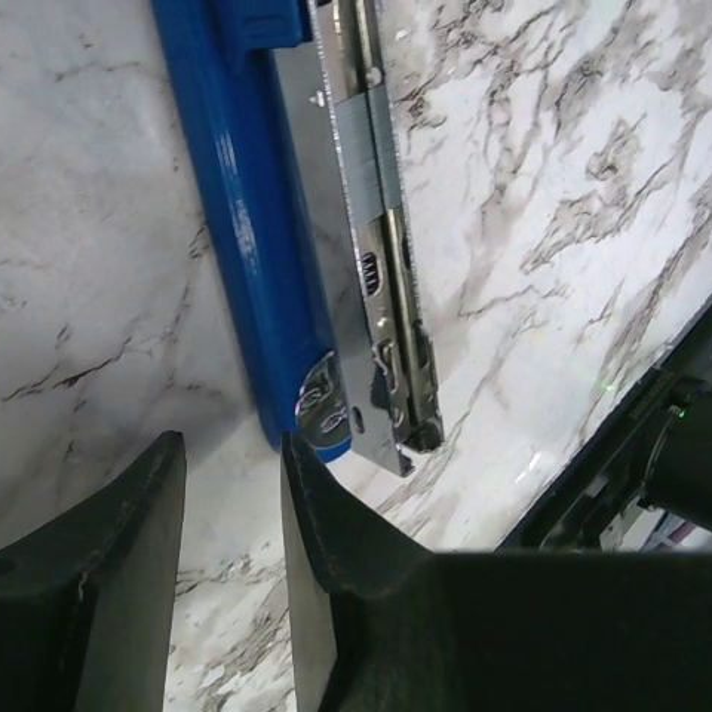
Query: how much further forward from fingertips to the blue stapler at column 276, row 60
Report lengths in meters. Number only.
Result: 0.038
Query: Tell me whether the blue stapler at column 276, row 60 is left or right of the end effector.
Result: right
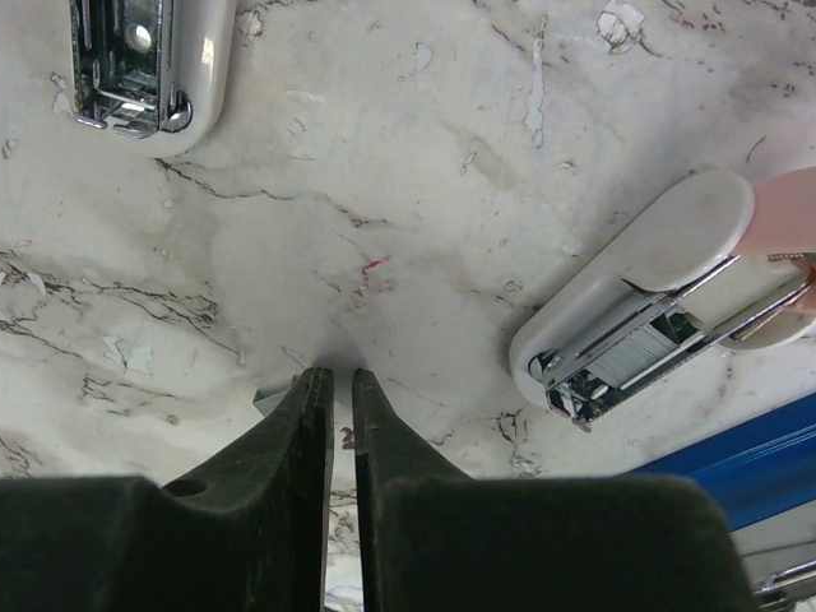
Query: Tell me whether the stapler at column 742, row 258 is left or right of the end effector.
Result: right
